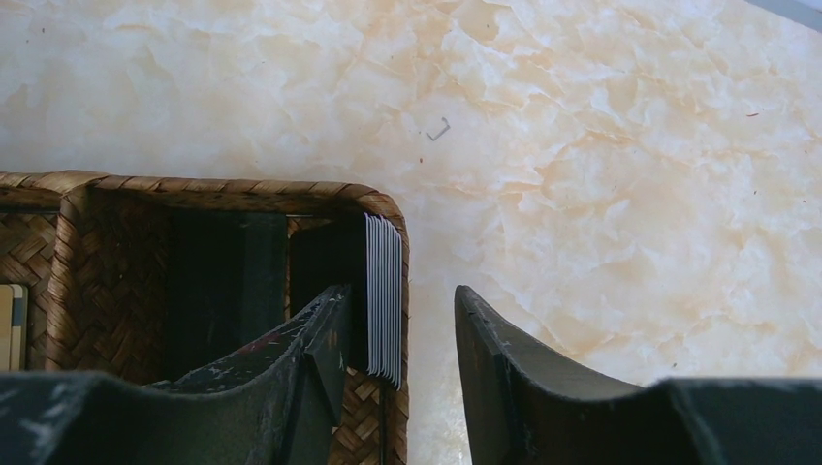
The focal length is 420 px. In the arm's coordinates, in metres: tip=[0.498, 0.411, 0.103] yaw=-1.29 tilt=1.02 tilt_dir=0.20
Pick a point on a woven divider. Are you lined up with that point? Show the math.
Woven divider: pixel (101, 299)
Spot straight below the gripper: (400, 293)
Offset right in the image ~ -0.105 m
Offset up in the image ~ -0.004 m
Image right, in the arm's axes = (cos(yaw), sin(yaw)) = (cos(-1.29), sin(-1.29)) = (0.277, -0.961)
Image up, in the arm's axes = (-sin(yaw), cos(yaw)) = (0.961, 0.277)
Move = offset right * image right + offset up * image up = -0.105 * (0.277, -0.961) + (-0.004) * (0.961, 0.277) = (-0.033, 0.100) m
Target = tip + move = (0.498, 0.411) + (-0.033, 0.100) = (0.465, 0.511) m
Length of the move = sqrt((-0.033)**2 + 0.100**2) = 0.105 m
Lined up (within 0.02 m)? 0.105 >= 0.02, so no
